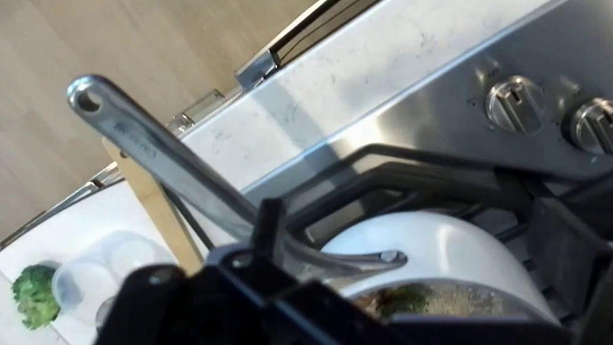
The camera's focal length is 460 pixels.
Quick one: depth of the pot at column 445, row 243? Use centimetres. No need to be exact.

Approximately 30 centimetres.

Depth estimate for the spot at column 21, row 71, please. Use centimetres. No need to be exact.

Close to 145 centimetres.

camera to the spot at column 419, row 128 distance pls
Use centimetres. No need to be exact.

Approximately 38 centimetres.

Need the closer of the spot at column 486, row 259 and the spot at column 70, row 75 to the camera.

The spot at column 486, row 259 is nearer.

